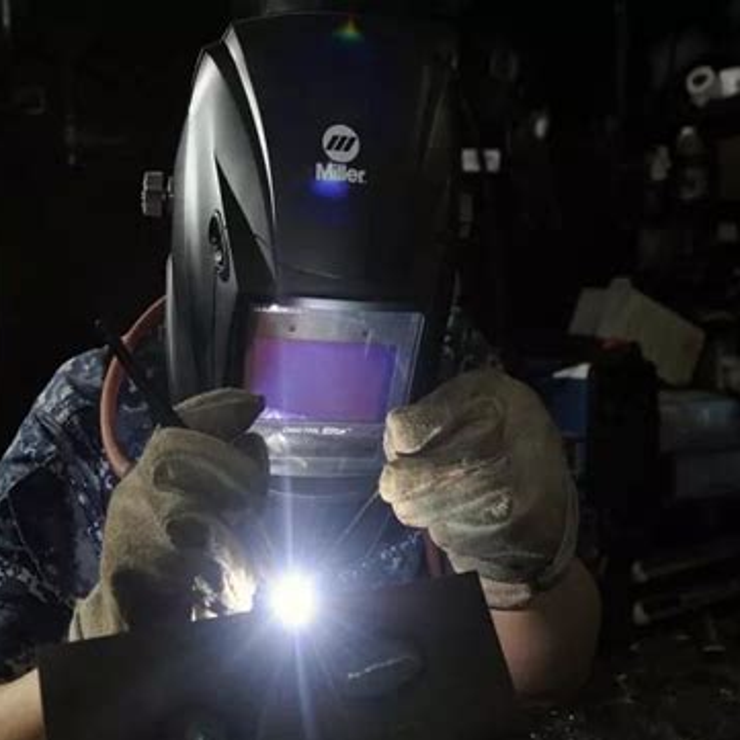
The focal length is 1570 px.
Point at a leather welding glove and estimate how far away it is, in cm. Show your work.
Location: (181, 521)
Opposite edges: (126, 630), (247, 392)
Span in the image = √((247 - 126)² + (630 - 392)²) = 267 px
Real span ≈ 16.2 cm
Distance from the camera = focal length · real span / span in the image = 1570 · 16.2 / 267 = 95.3 cm
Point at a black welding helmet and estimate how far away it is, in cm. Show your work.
Location: (314, 234)
Opposite edges: (302, 497), (326, 13)
Span in the image = √((326 - 302)² + (497 - 13)²) = 485 px
Real span ≈ 31.8 cm
Distance from the camera = focal length · real span / span in the image = 1570 · 31.8 / 485 = 102.9 cm
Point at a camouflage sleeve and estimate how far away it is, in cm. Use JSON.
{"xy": [27, 546], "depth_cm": 111.1}
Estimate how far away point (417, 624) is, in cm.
89.7
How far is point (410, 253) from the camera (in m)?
1.02
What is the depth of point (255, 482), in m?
0.96
